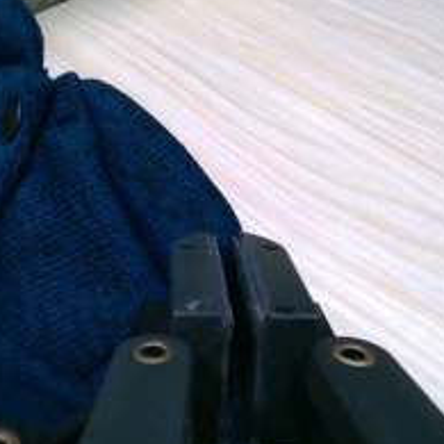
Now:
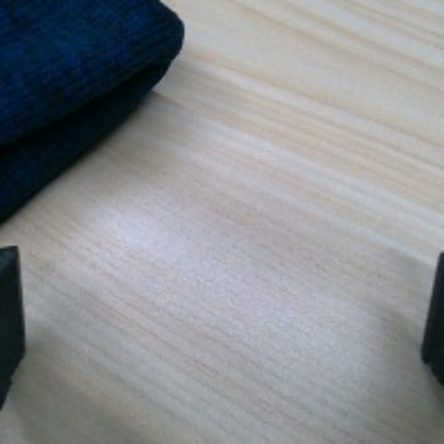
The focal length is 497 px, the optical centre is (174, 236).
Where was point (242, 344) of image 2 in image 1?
out of view
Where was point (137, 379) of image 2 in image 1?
out of view
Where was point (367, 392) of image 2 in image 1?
out of view
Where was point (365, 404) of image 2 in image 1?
out of view
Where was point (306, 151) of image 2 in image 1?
out of view
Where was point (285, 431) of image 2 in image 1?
out of view
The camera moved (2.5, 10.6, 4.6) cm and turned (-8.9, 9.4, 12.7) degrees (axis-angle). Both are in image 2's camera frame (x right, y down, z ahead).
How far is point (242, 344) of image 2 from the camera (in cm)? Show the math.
In image 1: out of view, so can't triangulate
Estimated depth: about 10.4 cm
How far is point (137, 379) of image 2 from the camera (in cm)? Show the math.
In image 1: out of view, so can't triangulate
Estimated depth: about 10.1 cm
